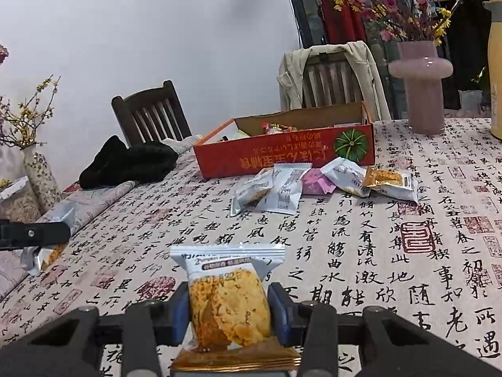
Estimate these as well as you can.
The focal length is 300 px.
Compared with the pink vase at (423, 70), the pink packet sits to the left in the photo.
In this shot, the vertical image direction of the pink vase with respect to the pink packet is up.
